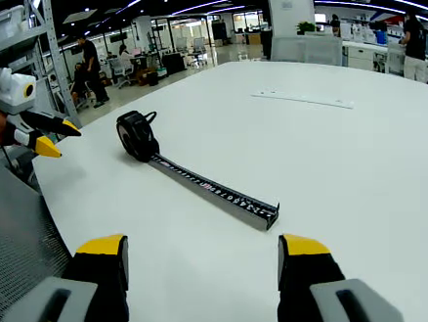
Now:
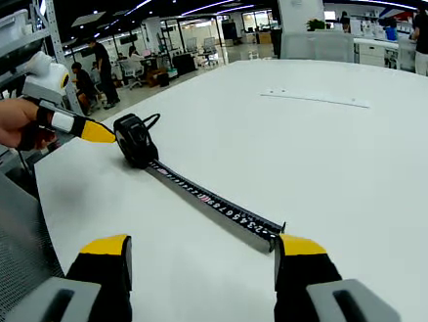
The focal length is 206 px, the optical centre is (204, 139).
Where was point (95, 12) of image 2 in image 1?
[86, 9]
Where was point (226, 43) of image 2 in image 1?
[215, 43]
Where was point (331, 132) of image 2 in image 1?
[318, 130]
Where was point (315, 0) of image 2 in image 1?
[306, 3]
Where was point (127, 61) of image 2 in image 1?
[117, 59]
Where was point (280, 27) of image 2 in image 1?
[270, 29]
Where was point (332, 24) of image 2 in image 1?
[322, 27]
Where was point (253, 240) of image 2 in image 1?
[251, 219]
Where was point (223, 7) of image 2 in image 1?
[214, 7]
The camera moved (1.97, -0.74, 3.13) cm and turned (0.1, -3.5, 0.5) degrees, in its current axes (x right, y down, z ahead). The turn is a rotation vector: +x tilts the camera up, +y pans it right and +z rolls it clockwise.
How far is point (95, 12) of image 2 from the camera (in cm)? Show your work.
Same point in image 1: (86, 9)
Lens distortion: too large to triangulate
Estimated depth ≈ 400.6 cm
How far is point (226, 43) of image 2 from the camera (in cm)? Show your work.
Same point in image 1: (215, 43)
Lens distortion: too large to triangulate
Estimated depth ≈ 520.6 cm
